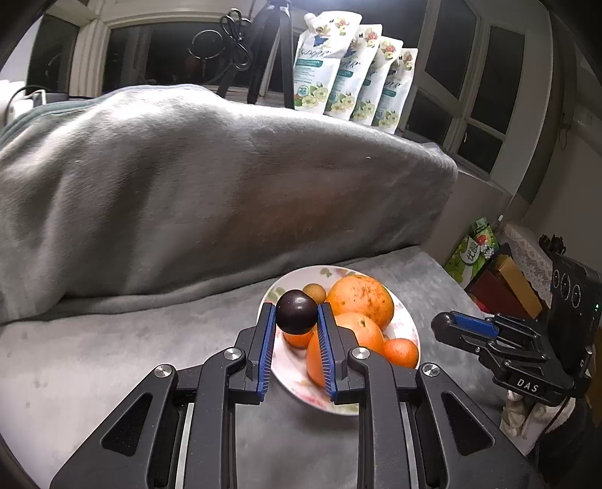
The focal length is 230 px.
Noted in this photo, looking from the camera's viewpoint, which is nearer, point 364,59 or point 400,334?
point 400,334

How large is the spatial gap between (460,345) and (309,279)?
0.180 meters

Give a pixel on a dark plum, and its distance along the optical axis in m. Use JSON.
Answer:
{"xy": [296, 311], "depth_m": 0.115}

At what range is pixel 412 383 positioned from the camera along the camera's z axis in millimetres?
64

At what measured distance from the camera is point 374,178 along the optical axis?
266 mm

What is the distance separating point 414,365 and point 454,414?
0.152 m

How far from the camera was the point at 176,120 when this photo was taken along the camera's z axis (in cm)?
13.7

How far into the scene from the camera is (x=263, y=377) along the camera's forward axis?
7.3 centimetres

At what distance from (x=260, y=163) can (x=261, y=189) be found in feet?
0.080

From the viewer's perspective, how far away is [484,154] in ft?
4.093

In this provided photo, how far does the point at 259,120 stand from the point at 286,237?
135mm

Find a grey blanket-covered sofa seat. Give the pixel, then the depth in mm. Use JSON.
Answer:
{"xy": [113, 350], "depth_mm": 160}

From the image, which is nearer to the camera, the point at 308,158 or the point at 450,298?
the point at 308,158

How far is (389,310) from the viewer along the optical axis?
217 millimetres

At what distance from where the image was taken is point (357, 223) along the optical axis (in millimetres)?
308

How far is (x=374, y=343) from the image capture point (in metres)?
0.159

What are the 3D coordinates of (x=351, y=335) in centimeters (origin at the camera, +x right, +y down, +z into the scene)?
(2.3, 3.7, 9.2)

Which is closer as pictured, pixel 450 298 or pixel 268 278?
pixel 268 278

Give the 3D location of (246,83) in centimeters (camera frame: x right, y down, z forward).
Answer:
(-19.9, -65.8, 72.5)

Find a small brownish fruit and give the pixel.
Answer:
(315,292)
